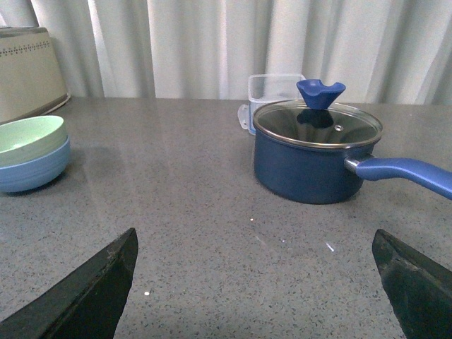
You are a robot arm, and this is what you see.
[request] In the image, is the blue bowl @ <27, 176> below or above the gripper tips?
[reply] above
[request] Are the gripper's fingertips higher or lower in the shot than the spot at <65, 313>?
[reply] higher
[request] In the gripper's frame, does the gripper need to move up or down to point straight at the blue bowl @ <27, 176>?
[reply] down
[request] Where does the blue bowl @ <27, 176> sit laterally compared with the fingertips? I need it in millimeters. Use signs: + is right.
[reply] -269
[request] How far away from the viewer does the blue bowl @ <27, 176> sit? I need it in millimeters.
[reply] 364
